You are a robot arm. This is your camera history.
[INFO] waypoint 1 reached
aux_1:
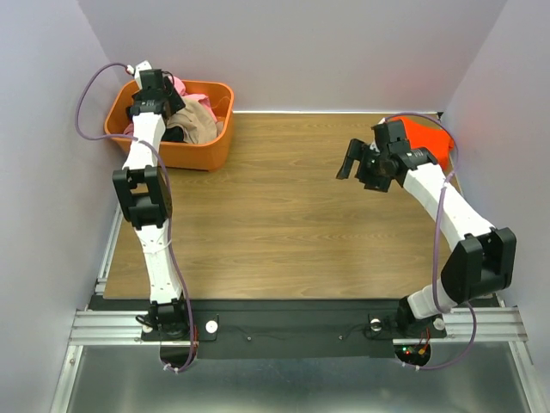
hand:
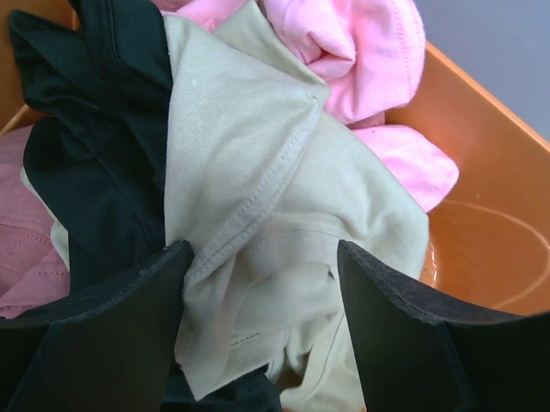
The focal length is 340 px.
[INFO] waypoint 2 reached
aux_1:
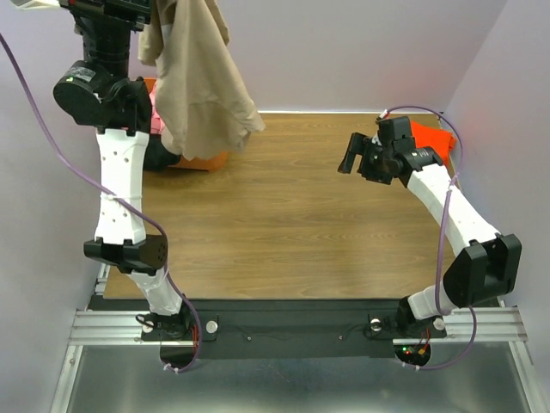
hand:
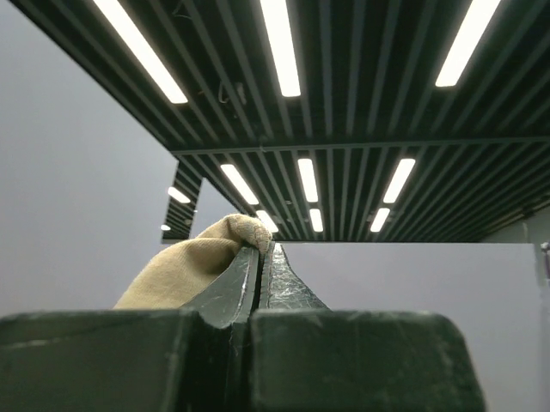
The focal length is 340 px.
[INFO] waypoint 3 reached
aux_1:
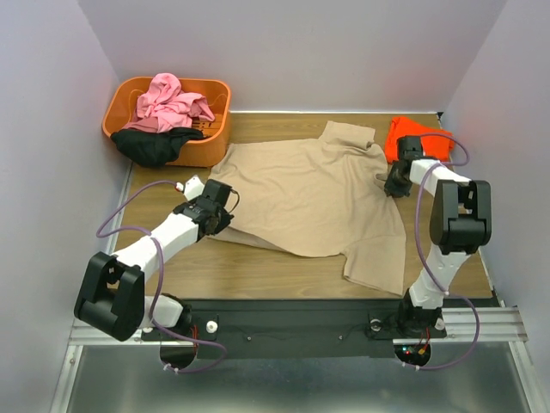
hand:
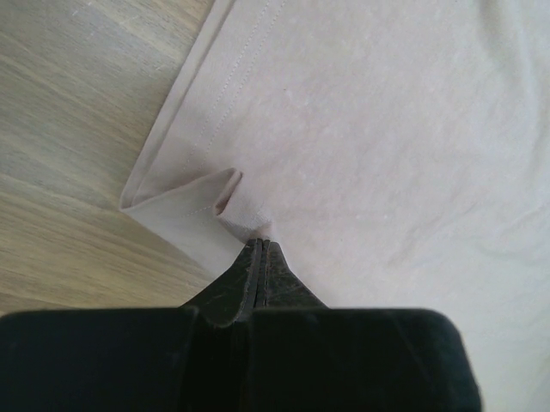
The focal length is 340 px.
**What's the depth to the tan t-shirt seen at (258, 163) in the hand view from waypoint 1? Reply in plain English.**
132 mm or so.

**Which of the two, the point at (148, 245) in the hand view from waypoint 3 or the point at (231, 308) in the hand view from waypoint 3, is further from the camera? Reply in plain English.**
My answer is the point at (148, 245) in the hand view from waypoint 3.

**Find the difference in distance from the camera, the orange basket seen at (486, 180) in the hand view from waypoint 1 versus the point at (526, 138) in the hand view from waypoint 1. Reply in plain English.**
Roughly 45 mm.

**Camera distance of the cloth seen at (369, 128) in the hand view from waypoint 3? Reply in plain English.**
Its depth is about 204 mm.

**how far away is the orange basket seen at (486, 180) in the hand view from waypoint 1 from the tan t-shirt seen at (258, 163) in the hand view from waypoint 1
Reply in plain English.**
About 173 mm apart.

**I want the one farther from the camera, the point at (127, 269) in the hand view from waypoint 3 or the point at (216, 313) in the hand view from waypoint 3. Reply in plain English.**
That's the point at (127, 269) in the hand view from waypoint 3.

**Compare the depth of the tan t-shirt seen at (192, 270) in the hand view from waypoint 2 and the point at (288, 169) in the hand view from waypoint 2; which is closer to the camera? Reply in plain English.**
The tan t-shirt seen at (192, 270) in the hand view from waypoint 2 is closer to the camera.

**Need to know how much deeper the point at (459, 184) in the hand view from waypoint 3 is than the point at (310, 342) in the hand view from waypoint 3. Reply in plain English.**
I'd say 207 mm.

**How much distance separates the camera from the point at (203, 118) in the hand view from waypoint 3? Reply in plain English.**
I'd estimate 174 mm.

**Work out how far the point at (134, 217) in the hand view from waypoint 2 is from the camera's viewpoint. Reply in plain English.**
Roughly 843 mm.

